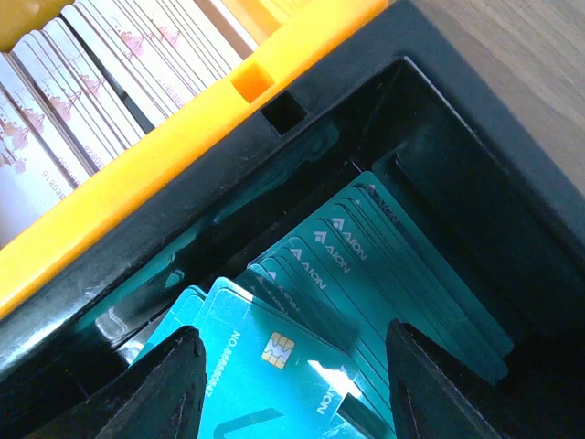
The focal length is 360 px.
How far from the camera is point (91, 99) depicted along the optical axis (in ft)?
0.461

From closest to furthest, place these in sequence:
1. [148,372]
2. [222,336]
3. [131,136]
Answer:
[148,372] < [222,336] < [131,136]

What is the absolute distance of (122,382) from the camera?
63 mm

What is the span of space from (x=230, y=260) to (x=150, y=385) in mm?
64

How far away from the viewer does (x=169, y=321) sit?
116 mm

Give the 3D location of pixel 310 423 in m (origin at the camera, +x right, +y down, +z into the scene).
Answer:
(0.005, 0.063, 0.110)

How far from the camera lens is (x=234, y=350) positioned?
0.361 ft

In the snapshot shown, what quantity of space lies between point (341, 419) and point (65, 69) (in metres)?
0.166

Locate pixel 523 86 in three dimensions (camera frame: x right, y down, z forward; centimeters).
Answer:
(9.6, -5.6, 14.8)

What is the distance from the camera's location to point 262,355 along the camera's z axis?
110 millimetres

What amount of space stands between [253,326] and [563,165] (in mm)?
139

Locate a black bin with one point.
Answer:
(475,192)

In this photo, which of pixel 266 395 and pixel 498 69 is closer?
pixel 266 395

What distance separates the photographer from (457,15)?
0.496 ft

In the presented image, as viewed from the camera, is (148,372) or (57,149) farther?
(57,149)

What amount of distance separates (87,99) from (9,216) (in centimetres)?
5.5

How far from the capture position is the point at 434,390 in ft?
0.225

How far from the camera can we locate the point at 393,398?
0.313 feet
